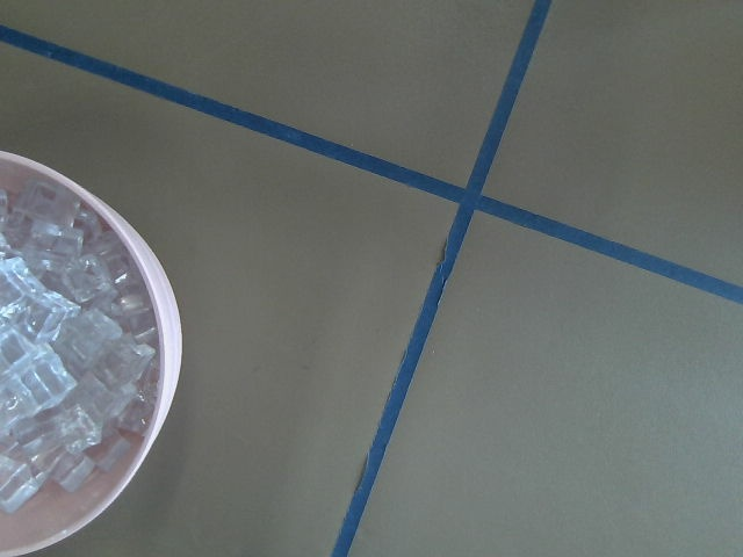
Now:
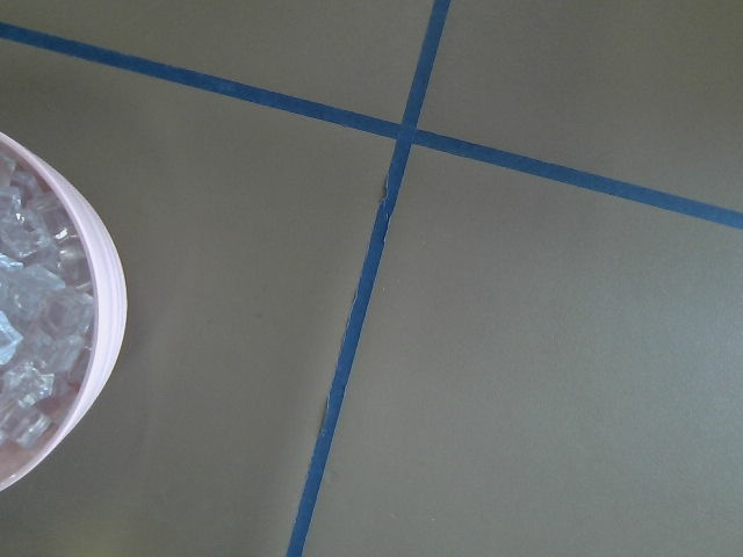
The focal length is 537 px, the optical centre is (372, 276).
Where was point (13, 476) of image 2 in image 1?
[64, 531]
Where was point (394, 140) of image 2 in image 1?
[457, 204]
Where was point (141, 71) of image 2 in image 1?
[207, 112]
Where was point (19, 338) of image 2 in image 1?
[73, 384]
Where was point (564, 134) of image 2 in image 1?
[629, 213]
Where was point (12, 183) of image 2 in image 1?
[75, 223]
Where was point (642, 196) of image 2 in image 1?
[700, 282]
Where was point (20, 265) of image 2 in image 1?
[78, 308]
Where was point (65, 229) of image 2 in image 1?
[126, 273]
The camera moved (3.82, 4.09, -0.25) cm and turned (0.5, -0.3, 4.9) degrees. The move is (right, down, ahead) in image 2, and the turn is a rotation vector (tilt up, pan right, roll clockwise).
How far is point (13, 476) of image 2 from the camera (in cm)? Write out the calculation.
Match in image 1: (64, 531)
Lens distortion: small
Without the rotation = (64, 531) rotated by (-0.5, 0.3, -4.9) degrees = (89, 561)
Parallax in y = 561 - 476 = 85 px
Pixels from centre = 561 - 276 = 285 px
Depth = (focal length * move down - pixels from centre * move ahead) / parallax = (537 * 4.09 - 285 * (-0.25)) / 85 = (2196.33 - (-71.25)) / 85 = 2267.58 / 85 = 26.7 cm
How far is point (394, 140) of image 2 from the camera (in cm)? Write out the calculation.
Match in image 1: (457, 204)
Lens distortion: small
Without the rotation = (457, 204) rotated by (-0.5, 0.3, -4.9) degrees = (454, 202)
Parallax in y = 202 - 140 = 62 px
Pixels from centre = 202 - 276 = -74 px
Depth = (focal length * move down - pixels from centre * move ahead) / parallax = (537 * 4.09 - (-74) * (-0.25)) / 62 = (2196.33 - 18.5) / 62 = 2177.83 / 62 = 35.1 cm
